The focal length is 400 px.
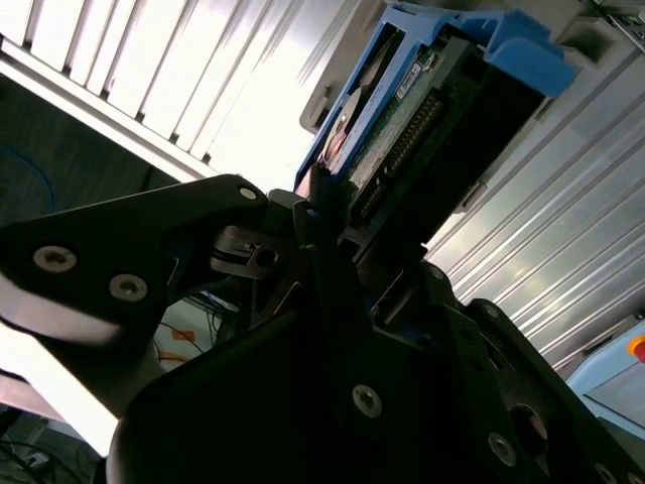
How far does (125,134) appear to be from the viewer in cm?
43.1

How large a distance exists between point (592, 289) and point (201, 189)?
549 mm

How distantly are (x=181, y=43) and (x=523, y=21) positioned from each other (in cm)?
36.3

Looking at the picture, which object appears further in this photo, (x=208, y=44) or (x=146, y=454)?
(x=208, y=44)

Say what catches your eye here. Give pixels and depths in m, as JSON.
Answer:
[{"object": "disk", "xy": [423, 96], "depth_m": 0.112}]

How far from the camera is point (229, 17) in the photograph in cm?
36.7

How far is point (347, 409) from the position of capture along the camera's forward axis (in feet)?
0.21

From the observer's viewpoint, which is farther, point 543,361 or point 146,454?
point 543,361

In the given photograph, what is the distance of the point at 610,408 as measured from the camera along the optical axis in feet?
1.85

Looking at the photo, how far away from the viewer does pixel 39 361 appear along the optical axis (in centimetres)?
6.9

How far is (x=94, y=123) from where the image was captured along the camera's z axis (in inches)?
16.69

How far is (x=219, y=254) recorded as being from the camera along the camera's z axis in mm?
107

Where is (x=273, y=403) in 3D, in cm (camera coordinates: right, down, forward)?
(-0.8, 2.7, 6.6)

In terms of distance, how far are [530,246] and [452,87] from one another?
1.401 feet

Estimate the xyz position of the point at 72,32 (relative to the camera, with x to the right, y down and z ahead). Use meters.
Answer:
(-0.241, -0.200, 0.381)

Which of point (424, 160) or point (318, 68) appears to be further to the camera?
point (318, 68)

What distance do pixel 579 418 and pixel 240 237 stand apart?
0.311 feet

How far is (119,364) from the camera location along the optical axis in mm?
70
